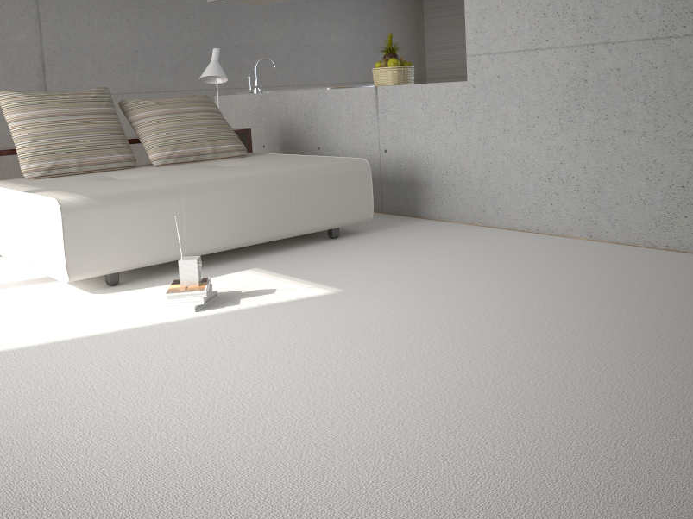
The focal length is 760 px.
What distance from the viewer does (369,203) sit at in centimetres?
521

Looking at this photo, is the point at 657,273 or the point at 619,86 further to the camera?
the point at 619,86

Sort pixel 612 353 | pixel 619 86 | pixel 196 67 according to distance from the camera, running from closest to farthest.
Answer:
pixel 612 353
pixel 619 86
pixel 196 67

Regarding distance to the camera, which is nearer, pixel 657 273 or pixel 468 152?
pixel 657 273

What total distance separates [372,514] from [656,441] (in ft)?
2.72

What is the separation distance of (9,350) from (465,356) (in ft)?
6.13

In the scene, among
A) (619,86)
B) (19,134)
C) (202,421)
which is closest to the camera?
(202,421)

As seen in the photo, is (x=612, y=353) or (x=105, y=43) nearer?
(x=612, y=353)

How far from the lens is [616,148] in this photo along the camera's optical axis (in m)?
4.43

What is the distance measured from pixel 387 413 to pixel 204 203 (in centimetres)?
234

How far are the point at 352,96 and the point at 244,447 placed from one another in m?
4.33

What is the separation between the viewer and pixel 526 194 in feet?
16.4

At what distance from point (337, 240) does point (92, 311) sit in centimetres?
185

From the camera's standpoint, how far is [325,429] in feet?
7.62

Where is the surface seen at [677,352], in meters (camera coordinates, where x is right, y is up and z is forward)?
(1.18, -0.33, 2.77)

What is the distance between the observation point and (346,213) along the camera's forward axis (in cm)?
509

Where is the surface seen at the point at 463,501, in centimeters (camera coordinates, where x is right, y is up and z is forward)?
(28, -57, 190)

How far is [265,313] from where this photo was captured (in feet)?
11.6

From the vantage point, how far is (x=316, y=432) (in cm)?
231

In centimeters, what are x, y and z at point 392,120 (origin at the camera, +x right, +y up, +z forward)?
(35, 108, 583)

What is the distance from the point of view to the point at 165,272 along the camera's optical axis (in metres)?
4.46

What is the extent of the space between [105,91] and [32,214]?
1723mm

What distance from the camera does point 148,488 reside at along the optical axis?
6.72 ft
